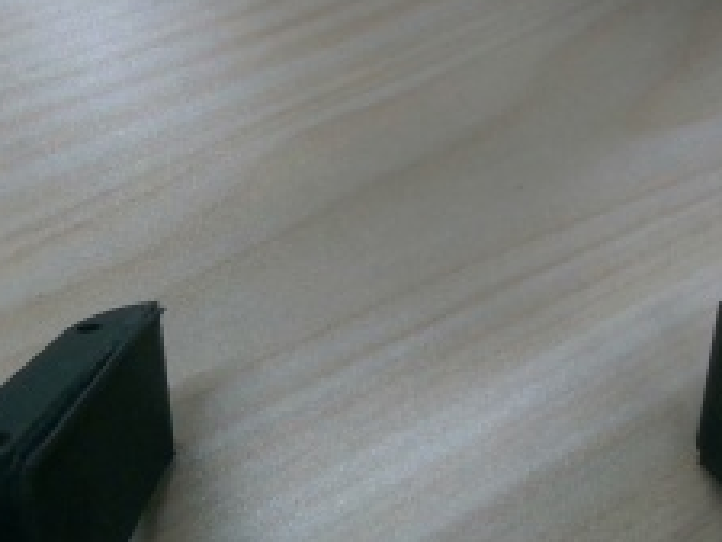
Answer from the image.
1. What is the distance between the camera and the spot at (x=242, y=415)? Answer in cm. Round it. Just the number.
12
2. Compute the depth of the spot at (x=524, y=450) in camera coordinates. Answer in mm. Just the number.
117
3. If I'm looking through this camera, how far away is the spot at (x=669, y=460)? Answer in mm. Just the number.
116
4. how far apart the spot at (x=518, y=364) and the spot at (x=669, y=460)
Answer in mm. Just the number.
30
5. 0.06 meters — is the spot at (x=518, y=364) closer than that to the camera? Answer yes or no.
No
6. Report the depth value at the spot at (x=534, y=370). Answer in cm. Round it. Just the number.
12
